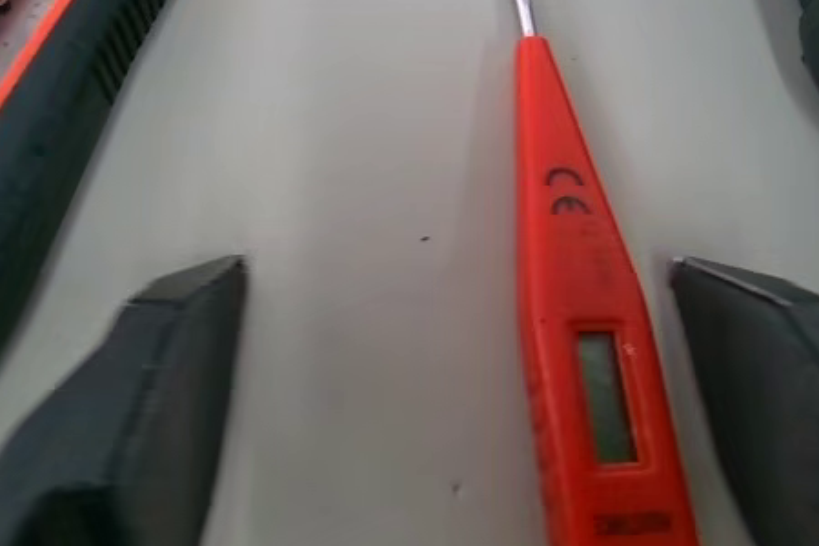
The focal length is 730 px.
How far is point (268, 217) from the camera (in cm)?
10.7
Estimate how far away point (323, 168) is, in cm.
11.0
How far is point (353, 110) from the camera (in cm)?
11.4
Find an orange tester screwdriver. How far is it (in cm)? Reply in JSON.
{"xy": [625, 543], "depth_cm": 8.1}
